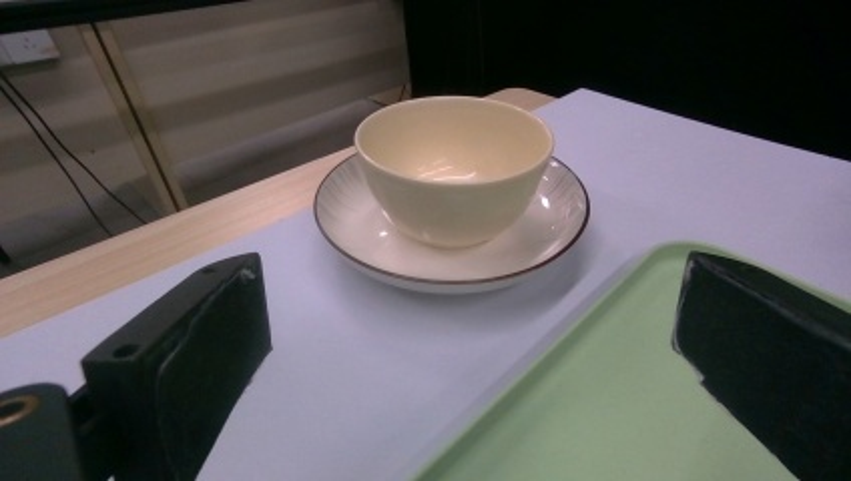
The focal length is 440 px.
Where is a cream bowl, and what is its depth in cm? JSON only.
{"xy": [456, 151], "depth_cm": 32.2}
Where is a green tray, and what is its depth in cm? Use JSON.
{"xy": [611, 415], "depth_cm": 19.4}
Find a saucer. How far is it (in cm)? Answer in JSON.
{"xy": [462, 269], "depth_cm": 27.0}
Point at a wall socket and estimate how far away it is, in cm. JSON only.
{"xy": [27, 47], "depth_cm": 98.0}
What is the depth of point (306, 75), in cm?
150.9
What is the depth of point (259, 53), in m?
1.37
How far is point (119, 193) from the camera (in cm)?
126.4
